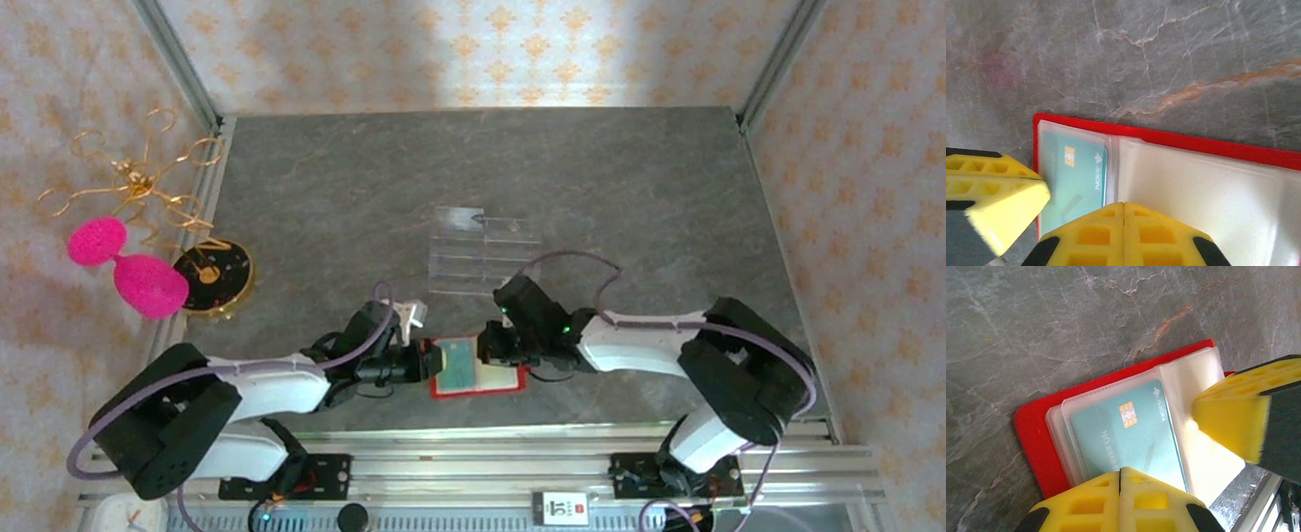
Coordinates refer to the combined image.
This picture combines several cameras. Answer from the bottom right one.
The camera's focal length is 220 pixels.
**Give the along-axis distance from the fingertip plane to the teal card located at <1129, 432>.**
Approximately 1.4 cm

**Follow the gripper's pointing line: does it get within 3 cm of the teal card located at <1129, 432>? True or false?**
True

